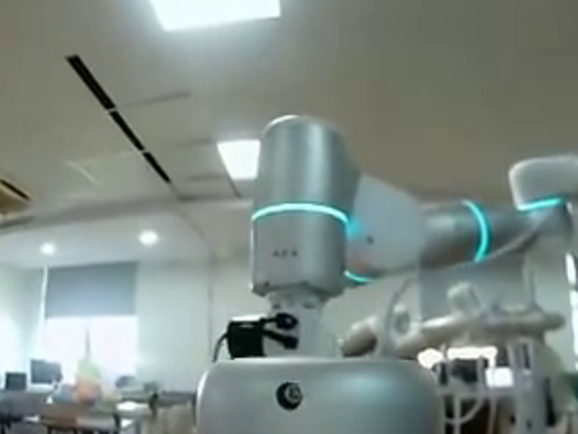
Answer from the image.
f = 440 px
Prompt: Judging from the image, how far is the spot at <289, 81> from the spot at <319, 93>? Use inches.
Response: ~8.9in

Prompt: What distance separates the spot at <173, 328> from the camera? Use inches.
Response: ~191.3in

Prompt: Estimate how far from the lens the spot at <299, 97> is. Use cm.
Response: ~275.9cm

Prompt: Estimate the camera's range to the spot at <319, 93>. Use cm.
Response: ~271.3cm

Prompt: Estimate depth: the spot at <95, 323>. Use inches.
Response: ~191.9in

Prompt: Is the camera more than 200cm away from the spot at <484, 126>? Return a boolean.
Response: true

